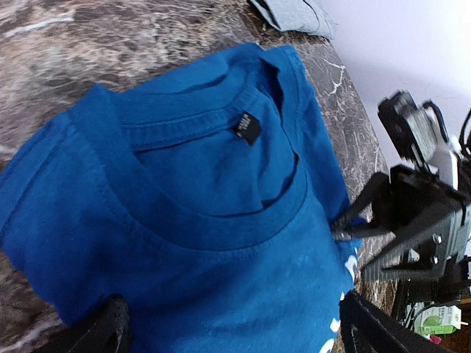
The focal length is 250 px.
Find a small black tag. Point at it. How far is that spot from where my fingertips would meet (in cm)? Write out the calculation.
Where the fingertips would meet: at (235, 311), depth ≈ 9.2 cm
Small black tag: at (248, 129), depth ≈ 15.5 cm
Ahead = object depth − fingertip depth = 15.5 − 9.2 = 6.3 cm
Right of the fingertips ≈ 0.9 cm
Down from the fingertips ≈ -8.4 cm
Straight-line distance = √(ahead² + right² + down²) = √(6.3² + 0.9² + (-8.4)²) = 10.5 cm
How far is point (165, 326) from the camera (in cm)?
9.3
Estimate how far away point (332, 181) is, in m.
0.206
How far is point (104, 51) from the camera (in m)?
0.121
